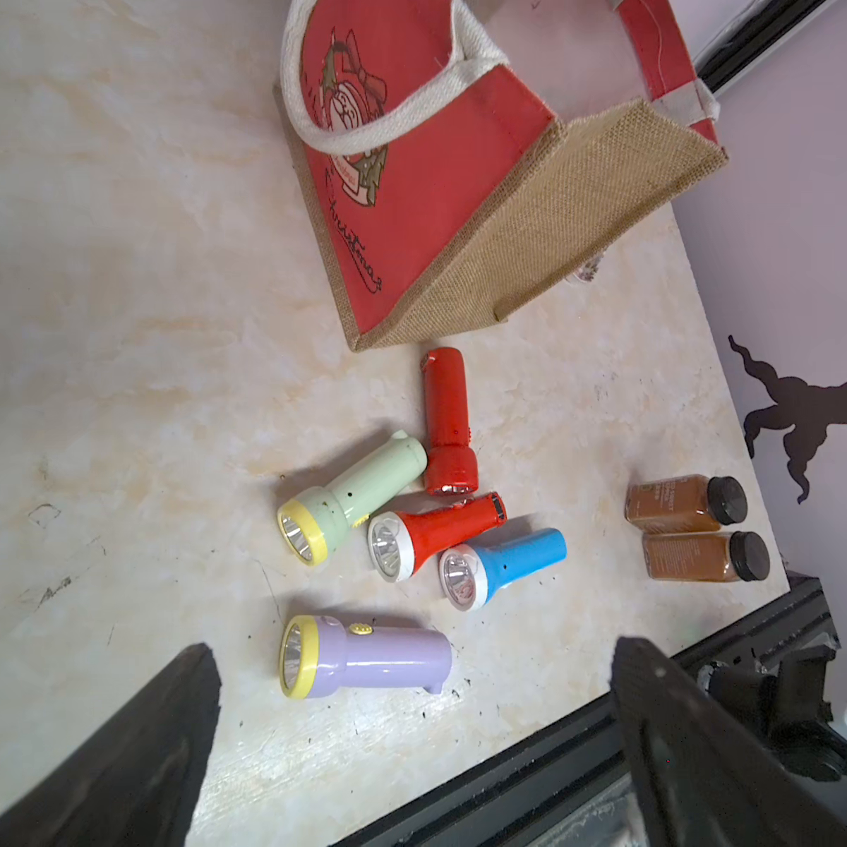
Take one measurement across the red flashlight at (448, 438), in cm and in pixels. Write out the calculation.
Physical size ≈ 12.2 cm
Opposite edges: (442, 347), (452, 494)
Apparent size = √((452 − 442)² + (494 − 347)²) = 147 px
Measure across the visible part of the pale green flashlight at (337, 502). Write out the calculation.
Physical size ≈ 11.8 cm
Opposite edges: (289, 545), (411, 437)
Apparent size = √((411 − 289)² + (545 − 437)²) = 163 px
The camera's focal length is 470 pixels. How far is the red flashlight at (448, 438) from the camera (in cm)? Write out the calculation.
Distance from the camera = focal length × physical size / apparent size = 470 × 12.2 / 147 = 39.0 cm
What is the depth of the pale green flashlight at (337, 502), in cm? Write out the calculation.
Distance from the camera = focal length × physical size / apparent size = 470 × 11.8 / 163 = 34.0 cm
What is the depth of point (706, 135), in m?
0.326
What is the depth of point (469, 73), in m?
0.223
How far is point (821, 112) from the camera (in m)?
0.677
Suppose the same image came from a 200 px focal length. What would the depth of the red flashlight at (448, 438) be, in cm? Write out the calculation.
Distance from the camera = focal length × physical size / apparent size = 200 × 12.2 / 147 = 16.6 cm
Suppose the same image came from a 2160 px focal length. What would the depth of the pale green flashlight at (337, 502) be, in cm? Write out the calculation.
Distance from the camera = focal length × physical size / apparent size = 2160 × 11.8 / 163 = 156.4 cm
